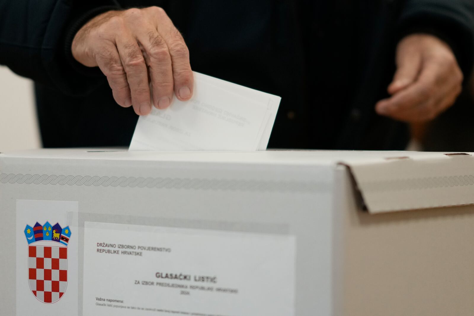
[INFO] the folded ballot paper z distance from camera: 647mm
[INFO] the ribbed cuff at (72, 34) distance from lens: 700mm
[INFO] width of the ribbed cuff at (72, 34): 72mm
